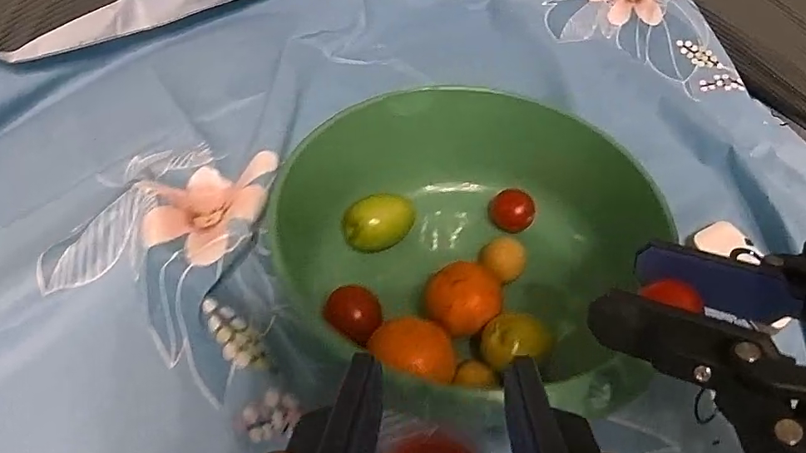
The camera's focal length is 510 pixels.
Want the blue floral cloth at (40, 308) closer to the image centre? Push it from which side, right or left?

Left.

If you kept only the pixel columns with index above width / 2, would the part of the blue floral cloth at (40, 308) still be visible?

No.

